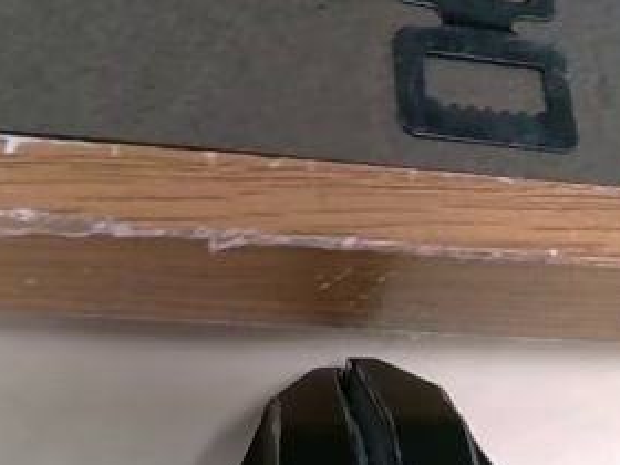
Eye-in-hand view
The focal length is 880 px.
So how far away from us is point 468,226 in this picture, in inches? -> 3.6 in.
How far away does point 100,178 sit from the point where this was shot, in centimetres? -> 8.4 cm.
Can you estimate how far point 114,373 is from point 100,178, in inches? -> 1.0 in.
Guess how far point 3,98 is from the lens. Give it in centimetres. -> 8.9 cm.
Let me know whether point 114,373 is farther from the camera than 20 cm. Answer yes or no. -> No.
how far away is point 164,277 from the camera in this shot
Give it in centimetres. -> 8.8 cm.
